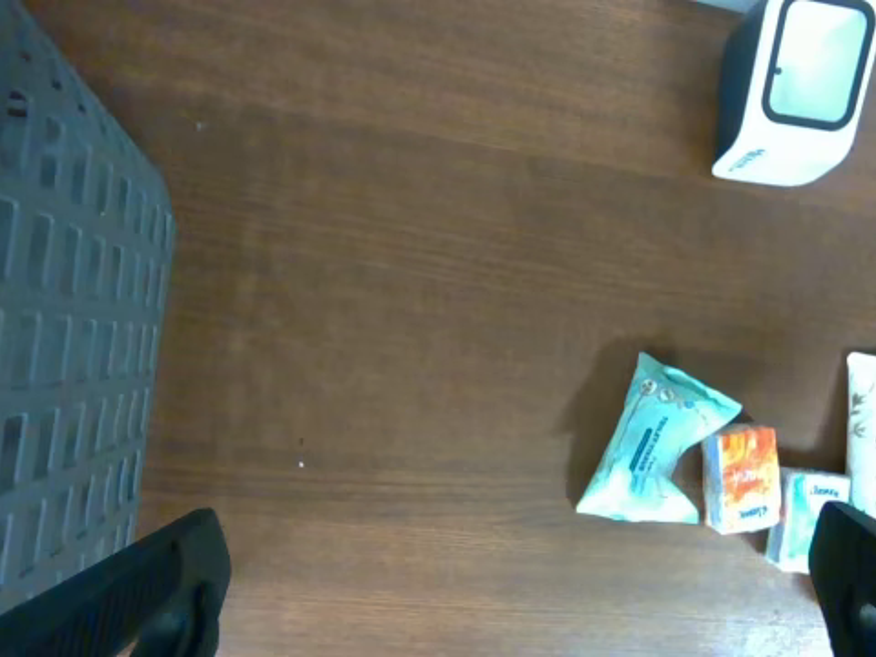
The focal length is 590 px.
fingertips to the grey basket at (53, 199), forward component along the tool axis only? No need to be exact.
roughly 15 centimetres
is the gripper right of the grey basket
yep
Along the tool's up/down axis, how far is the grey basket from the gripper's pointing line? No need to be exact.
up by 2 centimetres
